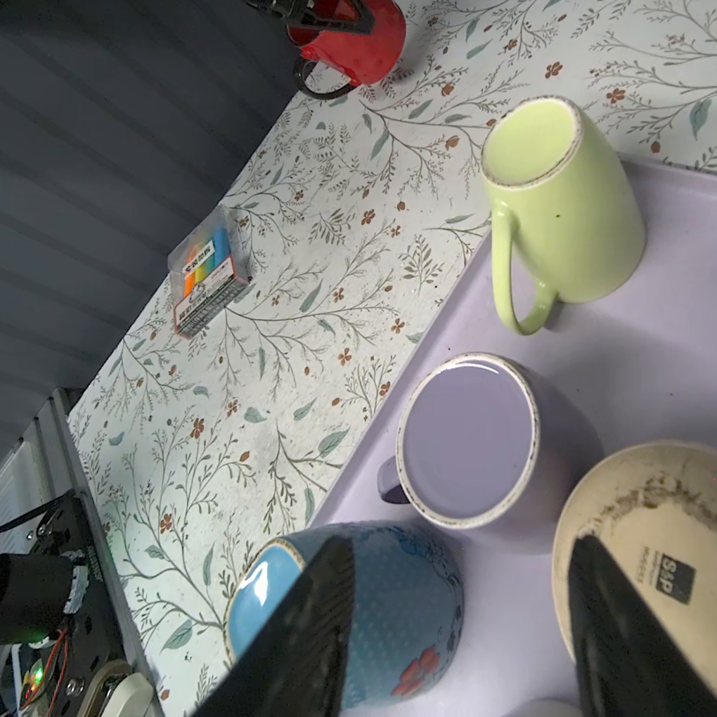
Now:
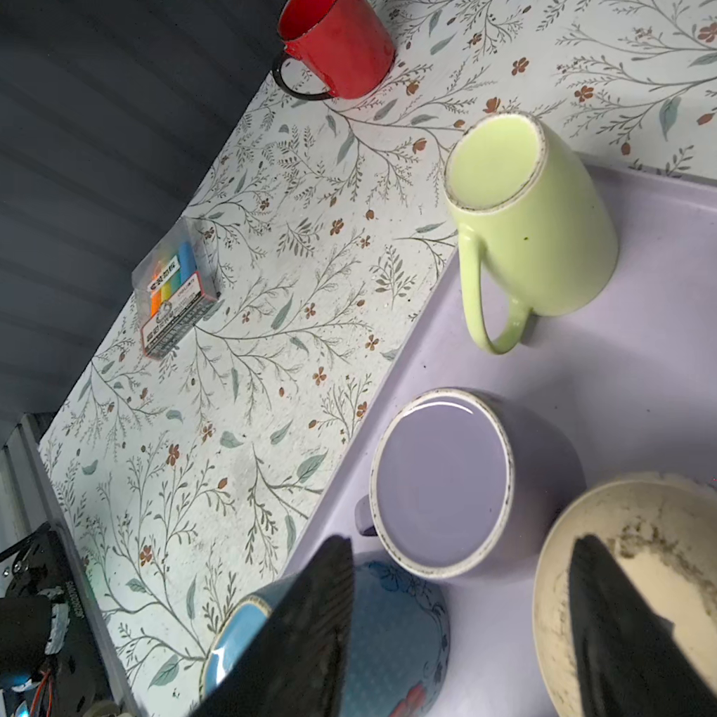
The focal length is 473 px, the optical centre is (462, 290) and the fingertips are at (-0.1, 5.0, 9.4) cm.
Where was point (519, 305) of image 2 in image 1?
[545, 289]
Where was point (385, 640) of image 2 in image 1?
[402, 598]
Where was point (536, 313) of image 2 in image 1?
[562, 299]
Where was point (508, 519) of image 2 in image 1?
[531, 475]
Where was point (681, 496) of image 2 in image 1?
[705, 457]
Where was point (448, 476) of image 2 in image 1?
[473, 434]
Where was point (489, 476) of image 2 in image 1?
[513, 435]
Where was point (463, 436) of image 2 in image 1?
[490, 398]
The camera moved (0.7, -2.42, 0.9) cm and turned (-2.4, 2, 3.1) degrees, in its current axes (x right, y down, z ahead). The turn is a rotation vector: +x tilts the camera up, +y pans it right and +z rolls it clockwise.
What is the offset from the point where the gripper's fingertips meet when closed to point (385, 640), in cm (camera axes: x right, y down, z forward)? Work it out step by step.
In image 1: (402, 598)
Lens distortion: small
With the camera's turn undone = (402, 598) rotated by (2.4, -2, -3.1) degrees = (403, 575)
Parallax in y = 575 − 640 = -65 px
Pixels from centre = 575 − 290 = 285 px
Depth = (focal length × move down − pixels from centre × move ahead) / parallax = (473 × (-2.42) − 285 × 0.9) / (-65) = (-1144.66 − 256.5) / (-65) = -1401.16 / (-65) = 21.6 cm
Right of the camera ≈ -3.5 cm
Down from the camera ≈ 15.0 cm
Offset = (right, down, depth) − fingertips = (-3.5, 15.0, 21.6) − (-0.1, 5.0, 9.4) = (-3.4, 10.0, 12.2) cm
Between the fingers? no
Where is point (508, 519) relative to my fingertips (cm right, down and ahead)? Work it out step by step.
In image 1: (531, 475)
Lens distortion: small
With the camera's turn undone = (531, 475) rotated by (2.4, -2, -3.1) degrees = (522, 448)
Parallax in y = 448 − 519 = -71 px
Pixels from centre = 448 − 290 = 158 px
Depth = (focal length × move down − pixels from centre × move ahead) / parallax = (473 × (-2.42) − 158 × 0.9) / (-71) = (-1144.66 − 142.2) / (-71) = -1286.86 / (-71) = 18.1 cm
Right of the camera ≈ 1.8 cm
Down from the camera ≈ 8.2 cm
Offset = (right, down, depth) − fingertips = (1.8, 8.2, 18.1) − (-0.1, 5.0, 9.4) = (1.9, 3.2, 8.7) cm
Between the fingers? no
